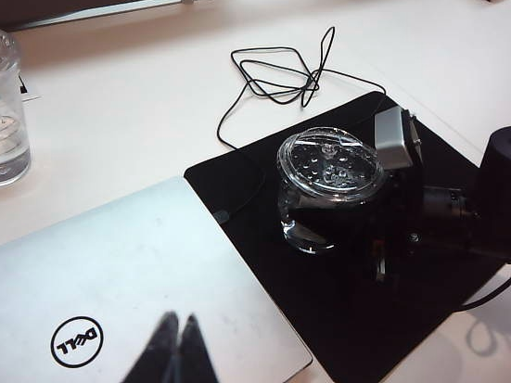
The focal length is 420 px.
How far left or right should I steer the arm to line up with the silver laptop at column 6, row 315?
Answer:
170 mm left
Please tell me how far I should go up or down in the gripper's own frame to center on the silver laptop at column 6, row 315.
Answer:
201 mm down
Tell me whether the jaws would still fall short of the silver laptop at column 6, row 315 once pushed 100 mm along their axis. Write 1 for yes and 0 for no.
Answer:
1
